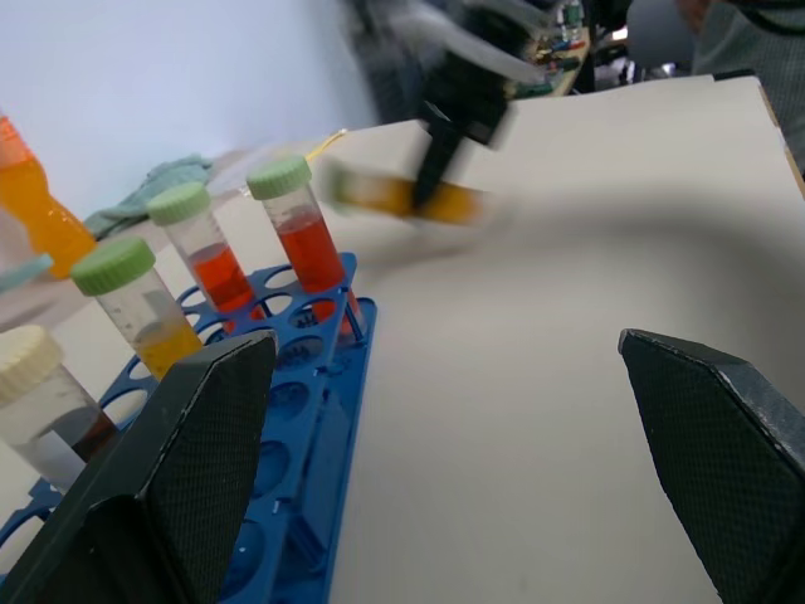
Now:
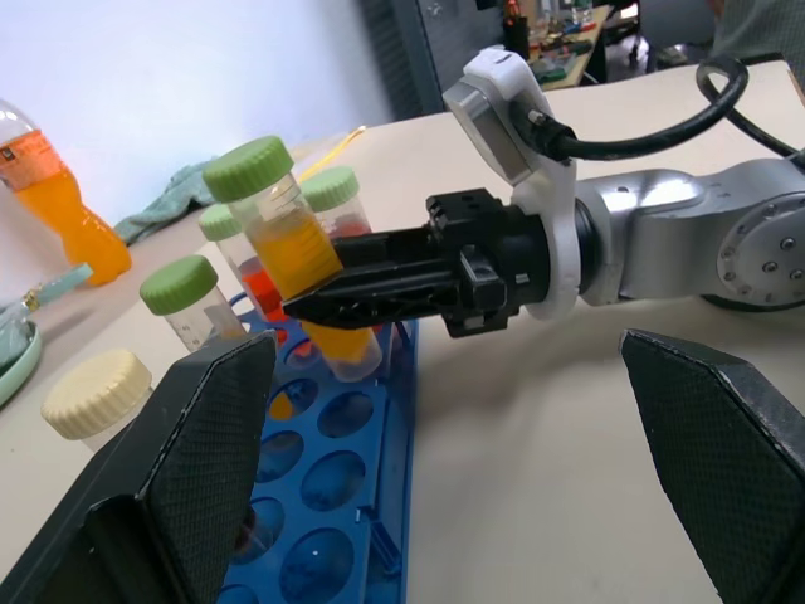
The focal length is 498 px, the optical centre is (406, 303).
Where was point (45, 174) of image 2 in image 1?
[10, 161]
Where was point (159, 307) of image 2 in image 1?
[88, 288]
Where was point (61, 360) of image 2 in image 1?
hidden
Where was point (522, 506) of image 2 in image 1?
[458, 504]
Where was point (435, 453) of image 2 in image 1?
[376, 449]
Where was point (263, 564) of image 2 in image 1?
hidden
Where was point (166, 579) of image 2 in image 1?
on the gripper
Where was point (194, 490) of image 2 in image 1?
on the gripper
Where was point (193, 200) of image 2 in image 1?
hidden
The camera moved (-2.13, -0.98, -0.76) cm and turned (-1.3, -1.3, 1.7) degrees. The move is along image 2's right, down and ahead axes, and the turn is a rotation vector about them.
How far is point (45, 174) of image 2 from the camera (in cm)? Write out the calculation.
Same point in image 1: (10, 161)
Lens distortion: too large to triangulate
Depth: about 55.7 cm
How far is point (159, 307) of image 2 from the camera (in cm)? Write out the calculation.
Same point in image 1: (88, 288)
Lens distortion: small
With the camera's turn undone = (88, 288) rotated by (1.3, 1.3, -1.7) degrees = (103, 286)
Shift in x = 103 - 159 = -56 px
Pixels from centre = 103 - 406 = -303 px
Depth = (focal length * move right - pixels from centre * move ahead) / shift = (498 * (-2.13) - (-303) * (-0.76)) / (-56) = (-1060.74 - 230.28) / (-56) = -1291.02 / (-56) = 23.1 cm
